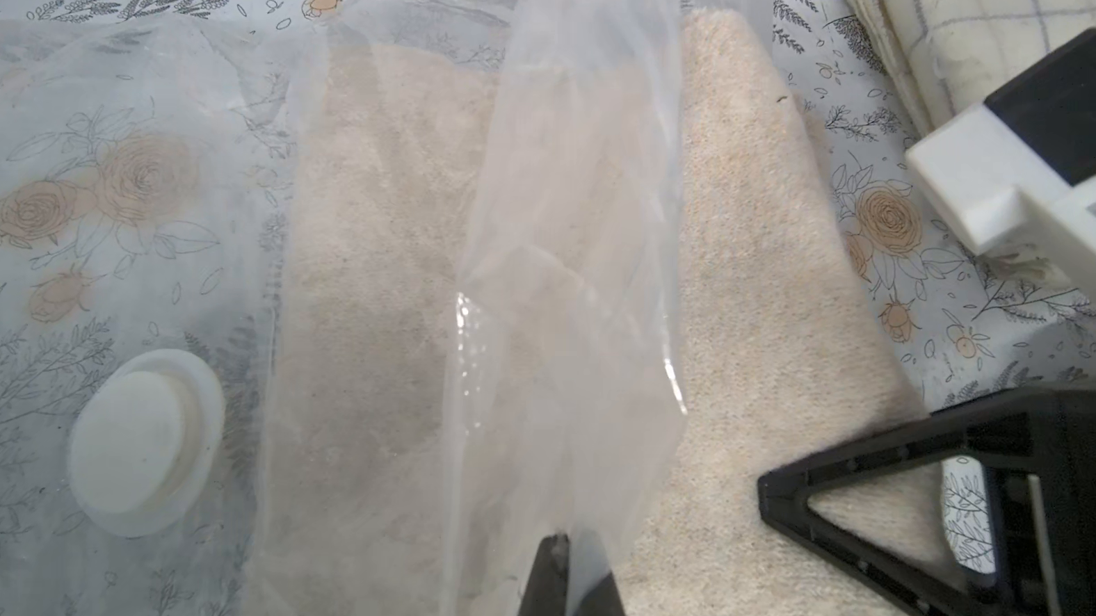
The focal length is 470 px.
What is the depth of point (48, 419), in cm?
17.7
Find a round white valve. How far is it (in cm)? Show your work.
Location: (144, 441)
Opposite edges: (77, 418), (211, 463)
Span in the image = sqrt((211 - 77)^2 + (463 - 418)^2) = 141 px
Physical span ≈ 5.3 cm
Distance = focal length * physical span / span in the image = 470 * 5.3 / 141 = 17.7 cm
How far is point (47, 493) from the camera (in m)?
0.17
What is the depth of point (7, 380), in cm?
17.9
